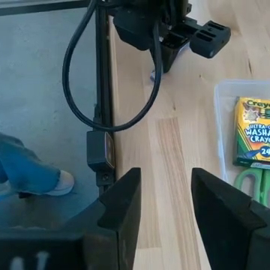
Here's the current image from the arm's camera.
[INFO] straight-line distance the crayon box @ column 265, row 130 to the green-handled scissors @ column 266, row 188: 7.8 cm.
[INFO] straight-line distance the spot at column 49, row 55 to the spot at column 253, row 178: 150.1 cm.
[INFO] straight-line distance the spot at column 26, row 204 to the spot at column 1, row 216: 12.0 cm.
[INFO] straight-line distance the spot at column 107, row 197 to the spot at column 202, row 224: 4.3 cm.
[INFO] deeper object, the green-handled scissors @ column 266, row 188 vs the spot at column 49, row 55: The spot at column 49, row 55.
[INFO] the spot at column 202, row 224 depth value: 9.4 cm.
[INFO] measured depth of the crayon box @ column 265, row 130: 31.9 cm.
[INFO] the spot at column 253, row 178 vs the spot at column 26, row 204 nearer: The spot at column 253, row 178.
